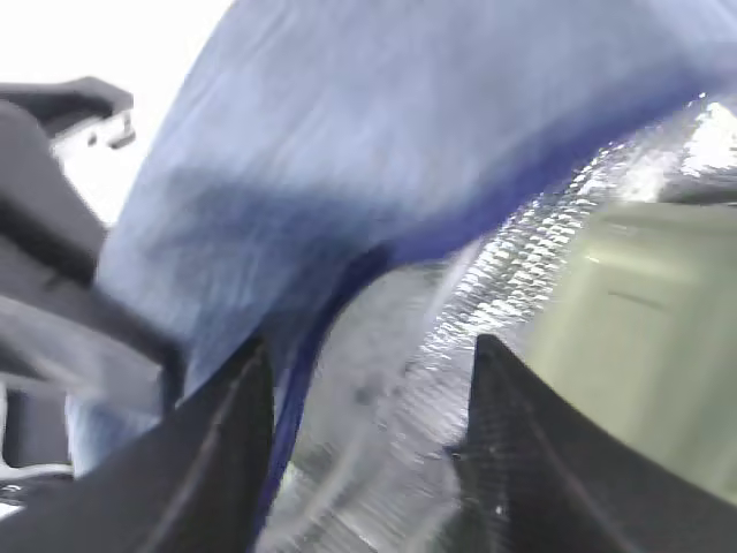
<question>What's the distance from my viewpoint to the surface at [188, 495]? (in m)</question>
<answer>0.070 m from the camera.</answer>
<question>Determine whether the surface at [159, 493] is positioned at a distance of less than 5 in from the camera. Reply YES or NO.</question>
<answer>YES</answer>
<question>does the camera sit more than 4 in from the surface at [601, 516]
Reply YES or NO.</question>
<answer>NO</answer>
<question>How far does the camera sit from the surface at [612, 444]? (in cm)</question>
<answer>Depth: 8.0 cm.</answer>
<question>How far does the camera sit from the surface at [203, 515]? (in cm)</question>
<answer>Somewhere near 7.6 cm.</answer>
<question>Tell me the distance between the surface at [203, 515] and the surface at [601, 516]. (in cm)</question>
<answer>approx 5.0 cm</answer>
